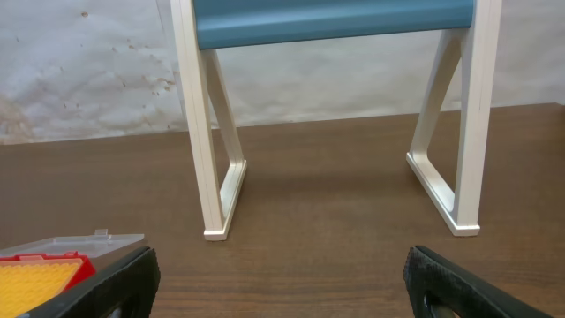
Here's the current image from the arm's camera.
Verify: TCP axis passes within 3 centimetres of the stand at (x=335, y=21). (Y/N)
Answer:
N.
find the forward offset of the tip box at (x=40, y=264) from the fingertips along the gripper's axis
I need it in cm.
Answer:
Approximately 10.7 centimetres.
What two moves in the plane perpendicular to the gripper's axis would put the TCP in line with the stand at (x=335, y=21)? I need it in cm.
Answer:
Right 4.7 centimetres, up 6.1 centimetres.
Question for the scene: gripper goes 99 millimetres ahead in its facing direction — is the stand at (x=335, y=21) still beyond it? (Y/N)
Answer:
Y.
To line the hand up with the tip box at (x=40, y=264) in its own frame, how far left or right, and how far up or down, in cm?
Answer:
Left 22.0 centimetres, down 13.2 centimetres.
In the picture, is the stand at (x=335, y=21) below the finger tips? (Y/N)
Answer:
N.
